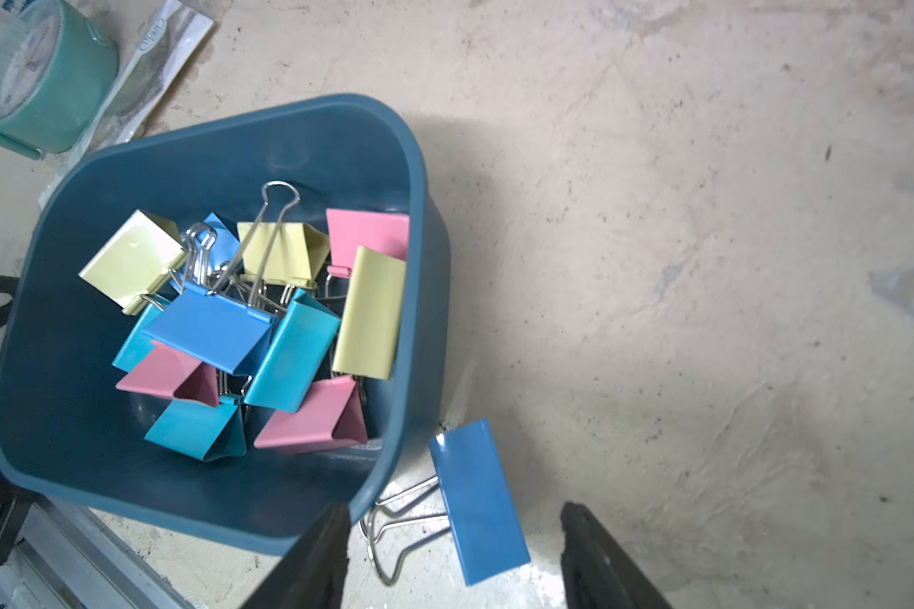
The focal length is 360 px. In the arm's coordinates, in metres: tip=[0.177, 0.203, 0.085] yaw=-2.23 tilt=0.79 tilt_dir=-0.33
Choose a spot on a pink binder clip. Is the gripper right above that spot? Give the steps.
Pink binder clip: at (325, 426)
Where the gripper would land: (494, 499)
Error right in the image ≈ -0.078 m
Error up in the image ≈ 0.023 m
Image right, in the arm's axes = (cos(yaw), sin(yaw)) = (cos(-2.23), sin(-2.23)) = (-0.612, -0.790)
Image up, in the arm's axes = (-sin(yaw), cos(yaw)) = (0.790, -0.612)
Move = error right * image right + error up * image up = -0.078 * (-0.612, -0.790) + 0.023 * (0.790, -0.612) = (0.066, 0.048) m
Target = tip + move = (0.177, 0.203) + (0.066, 0.048) = (0.243, 0.251) m
Distance to move = sqrt(0.066^2 + 0.048^2) = 0.082 m
Lined up (within 0.02 m)? 0.082 >= 0.02, so no
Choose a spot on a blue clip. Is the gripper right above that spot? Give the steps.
Blue clip: at (307, 329)
Where the gripper would land: (494, 499)
Error right in the image ≈ -0.087 m
Error up in the image ≈ 0.064 m
Image right, in the arm's axes = (cos(yaw), sin(yaw)) = (cos(-2.23), sin(-2.23)) = (-0.612, -0.790)
Image up, in the arm's axes = (-sin(yaw), cos(yaw)) = (0.790, -0.612)
Move = error right * image right + error up * image up = -0.087 * (-0.612, -0.790) + 0.064 * (0.790, -0.612) = (0.104, 0.030) m
Target = tip + move = (0.177, 0.203) + (0.104, 0.030) = (0.281, 0.233) m
Distance to move = sqrt(0.104^2 + 0.030^2) = 0.108 m
Lined up (within 0.02 m)? 0.108 >= 0.02, so no
